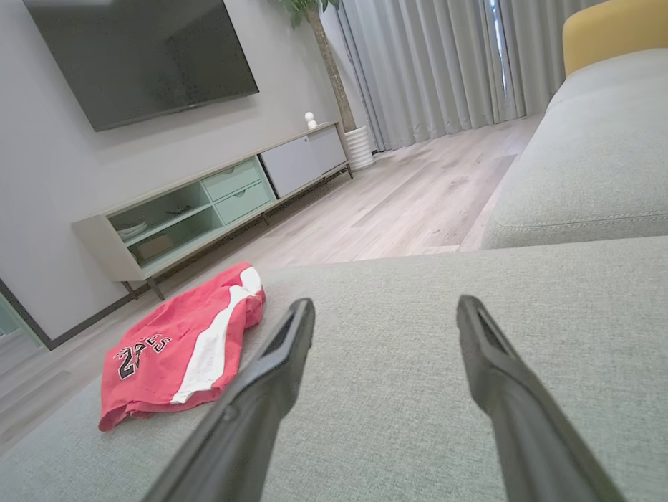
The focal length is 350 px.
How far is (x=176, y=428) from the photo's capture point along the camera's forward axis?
0.982 ft

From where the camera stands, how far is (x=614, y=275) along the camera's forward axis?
25.3 cm

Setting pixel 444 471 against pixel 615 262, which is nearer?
pixel 444 471

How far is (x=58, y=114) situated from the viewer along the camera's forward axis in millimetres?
1973

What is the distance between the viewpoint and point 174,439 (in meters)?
0.288

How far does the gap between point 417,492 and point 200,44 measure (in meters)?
2.873

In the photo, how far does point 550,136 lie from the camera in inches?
31.06

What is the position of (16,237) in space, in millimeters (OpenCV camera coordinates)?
(-1481, -58, 1807)

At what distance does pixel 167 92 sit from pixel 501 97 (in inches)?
106.70

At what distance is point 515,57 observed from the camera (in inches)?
117.18

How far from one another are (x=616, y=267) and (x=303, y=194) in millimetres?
3078

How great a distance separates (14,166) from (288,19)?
2.387 meters

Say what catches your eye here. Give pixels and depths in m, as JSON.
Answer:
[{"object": "garment", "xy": [180, 348], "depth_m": 0.372}]

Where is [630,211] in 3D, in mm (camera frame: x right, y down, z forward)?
(388, -54, 417)

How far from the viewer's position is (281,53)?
10.249 feet

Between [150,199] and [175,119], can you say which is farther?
[175,119]

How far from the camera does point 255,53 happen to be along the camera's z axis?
2.931 m

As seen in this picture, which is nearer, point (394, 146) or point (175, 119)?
point (175, 119)
